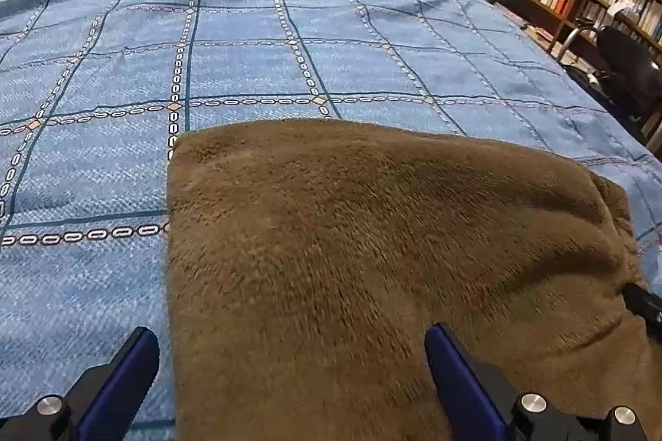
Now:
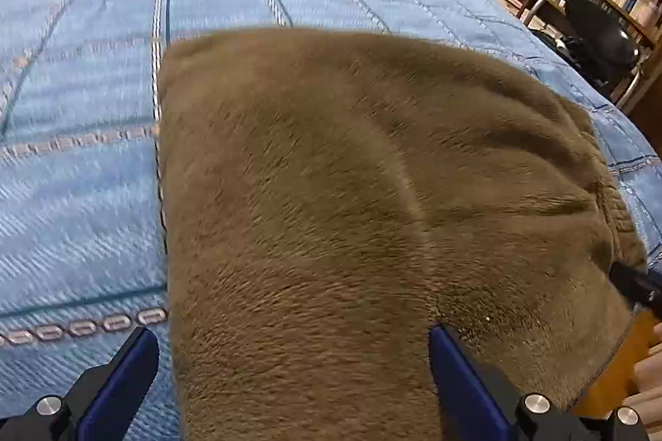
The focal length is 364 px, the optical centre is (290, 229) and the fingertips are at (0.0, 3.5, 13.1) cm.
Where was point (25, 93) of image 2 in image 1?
[33, 165]
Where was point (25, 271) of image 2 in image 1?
[34, 387]
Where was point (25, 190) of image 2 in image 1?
[32, 289]
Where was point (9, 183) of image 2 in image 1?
[16, 278]
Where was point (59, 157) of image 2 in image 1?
[67, 252]
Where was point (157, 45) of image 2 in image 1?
[175, 113]
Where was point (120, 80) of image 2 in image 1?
[132, 157]
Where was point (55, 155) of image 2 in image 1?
[63, 249]
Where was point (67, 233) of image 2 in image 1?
[75, 351]
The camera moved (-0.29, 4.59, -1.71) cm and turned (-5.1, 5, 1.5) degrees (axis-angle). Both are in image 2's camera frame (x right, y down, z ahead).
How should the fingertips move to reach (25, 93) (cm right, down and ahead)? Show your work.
In image 1: (33, 165)
Lens distortion: too large to triangulate
Depth ≈ 21.2 cm
Right of the camera ≈ -20.7 cm
Down from the camera ≈ -10.6 cm
From the fingertips = (right, down, depth) − fingertips = (-20.7, -10.6, 21.2) − (0.0, 3.5, 13.1) = (-20.7, -14.1, 8.1) cm
Between the fingers? no
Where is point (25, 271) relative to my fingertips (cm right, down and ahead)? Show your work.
In image 1: (34, 387)
Lens distortion: too large to triangulate
Depth ≈ 14.0 cm
Right of the camera ≈ -12.8 cm
Down from the camera ≈ 2.0 cm
From the fingertips = (right, down, depth) − fingertips = (-12.8, 2.0, 14.0) − (0.0, 3.5, 13.1) = (-12.8, -1.5, 0.9) cm
Between the fingers? no
